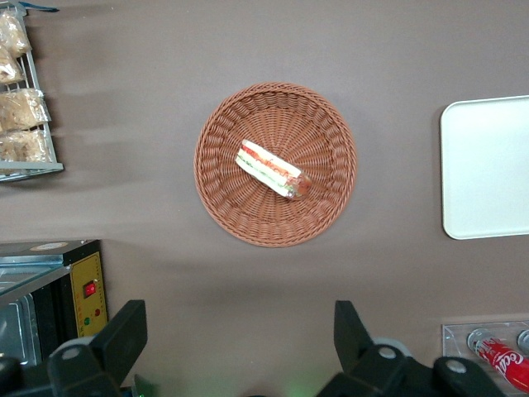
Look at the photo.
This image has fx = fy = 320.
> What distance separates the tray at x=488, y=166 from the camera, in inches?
24.3 inches.
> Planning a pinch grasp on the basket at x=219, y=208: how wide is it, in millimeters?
292 millimeters.
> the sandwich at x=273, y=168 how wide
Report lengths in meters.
0.049 meters.
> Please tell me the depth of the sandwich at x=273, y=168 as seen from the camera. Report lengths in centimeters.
53.4 centimeters.
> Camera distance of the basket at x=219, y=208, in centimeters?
60.5 centimeters.
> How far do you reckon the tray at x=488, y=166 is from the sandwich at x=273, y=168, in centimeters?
42.9 centimeters.
